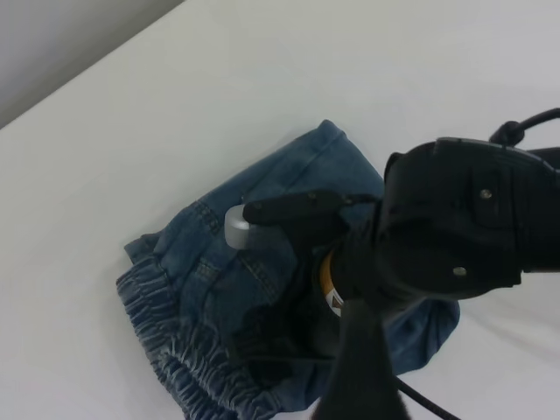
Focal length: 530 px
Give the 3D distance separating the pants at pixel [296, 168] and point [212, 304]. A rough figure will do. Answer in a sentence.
A string stretched from the pants at pixel [296, 168] to point [212, 304] would measure 14 centimetres.

